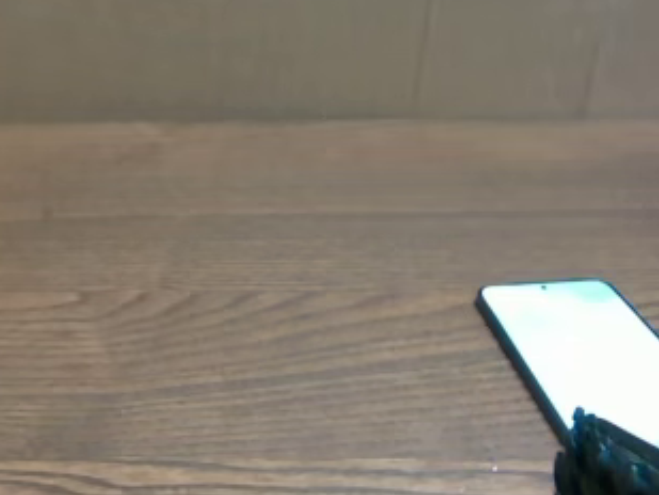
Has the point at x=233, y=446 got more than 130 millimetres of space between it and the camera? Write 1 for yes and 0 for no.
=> 1
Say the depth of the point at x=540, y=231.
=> 484 millimetres.
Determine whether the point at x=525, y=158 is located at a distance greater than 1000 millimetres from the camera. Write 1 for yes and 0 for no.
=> 0
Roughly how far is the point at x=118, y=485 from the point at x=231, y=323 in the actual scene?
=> roughly 116 millimetres
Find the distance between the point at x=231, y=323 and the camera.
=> 378 millimetres, roughly.
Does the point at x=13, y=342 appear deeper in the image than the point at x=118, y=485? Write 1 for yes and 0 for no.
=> 1
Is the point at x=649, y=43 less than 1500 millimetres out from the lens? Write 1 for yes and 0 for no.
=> 1
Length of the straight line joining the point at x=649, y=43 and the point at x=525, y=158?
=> approx 163 millimetres
